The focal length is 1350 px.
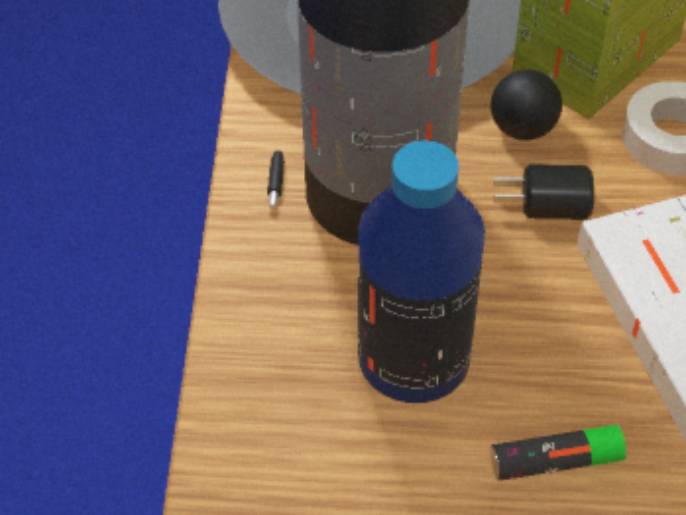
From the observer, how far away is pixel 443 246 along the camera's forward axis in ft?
2.06

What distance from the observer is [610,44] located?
0.80 meters

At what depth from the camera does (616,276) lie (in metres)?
0.74

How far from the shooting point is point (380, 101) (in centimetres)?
68.9

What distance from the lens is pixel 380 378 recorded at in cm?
71.3

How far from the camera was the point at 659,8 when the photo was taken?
830 mm

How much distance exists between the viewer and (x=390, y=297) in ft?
2.14
